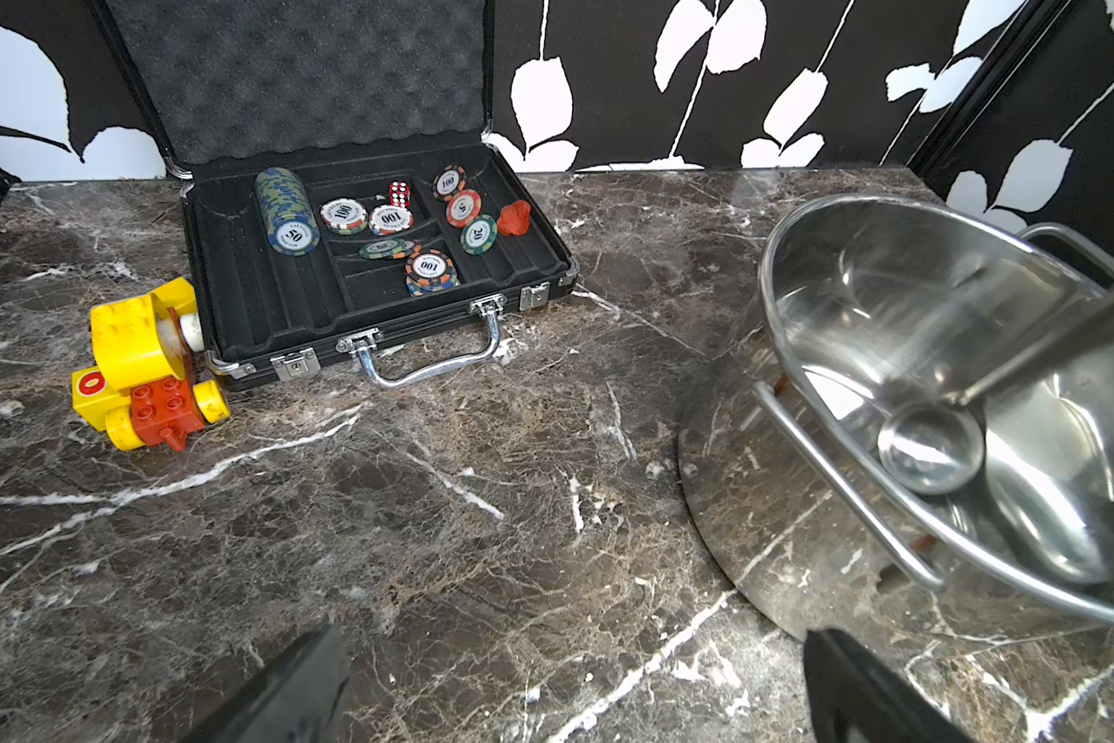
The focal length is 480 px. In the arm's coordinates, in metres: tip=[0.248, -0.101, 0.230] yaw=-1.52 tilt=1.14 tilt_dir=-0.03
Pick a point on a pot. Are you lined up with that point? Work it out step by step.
Pot: at (1104, 518)
Going straight down, the gripper lands at: (506, 734)
Offset right in the picture: about 0.354 m
Offset up in the picture: about 0.098 m
Picture right, in the arm's axes = (cos(yaw), sin(yaw)) = (cos(-1.52), sin(-1.52)) = (0.051, -0.999)
Picture up, in the arm's axes = (-sin(yaw), cos(yaw)) = (0.999, 0.051)
Move = offset right * picture right + offset up * picture up = 0.354 * (0.051, -0.999) + 0.098 * (0.999, 0.051) = (0.116, -0.349) m
New position = tip + move = (0.248, -0.101) + (0.116, -0.349) = (0.364, -0.450) m
Distance to move = sqrt(0.116^2 + (-0.349)^2) = 0.368 m
Lined up (within 0.02 m)? 0.368 >= 0.02, so no
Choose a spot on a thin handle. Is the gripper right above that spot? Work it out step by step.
Thin handle: at (911, 562)
Going straight down, the gripper lands at: (506, 734)
Offset right in the picture: about 0.159 m
Offset up in the picture: about 0.048 m
Picture right, in the arm's axes = (cos(yaw), sin(yaw)) = (cos(-1.52), sin(-1.52)) = (0.051, -0.999)
Picture up, in the arm's axes = (-sin(yaw), cos(yaw)) = (0.999, 0.051)
Move = offset right * picture right + offset up * picture up = 0.159 * (0.051, -0.999) + 0.048 * (0.999, 0.051) = (0.056, -0.156) m
New position = tip + move = (0.248, -0.101) + (0.056, -0.156) = (0.304, -0.257) m
Distance to move = sqrt(0.056^2 + (-0.156)^2) = 0.166 m
Lined up (within 0.02 m)? 0.166 >= 0.02, so no
